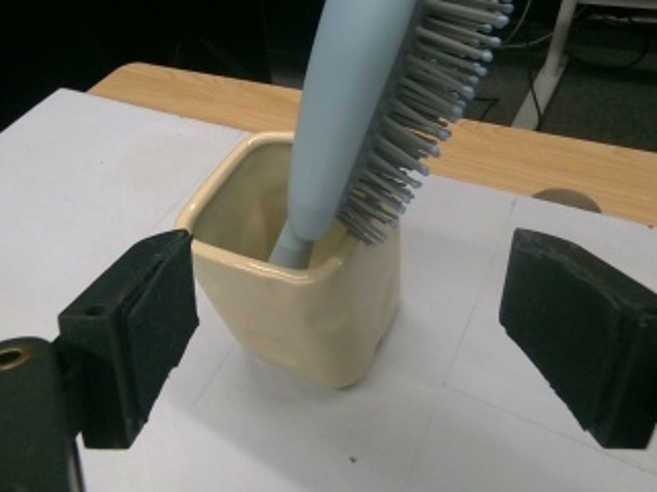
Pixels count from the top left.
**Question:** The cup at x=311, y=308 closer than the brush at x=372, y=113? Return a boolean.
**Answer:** false

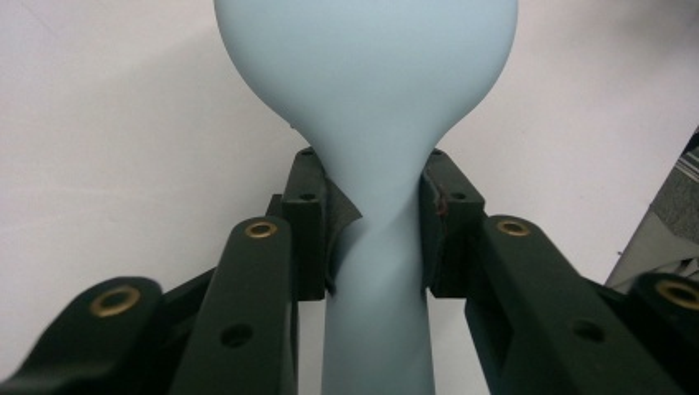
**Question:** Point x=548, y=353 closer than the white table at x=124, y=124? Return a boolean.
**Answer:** true

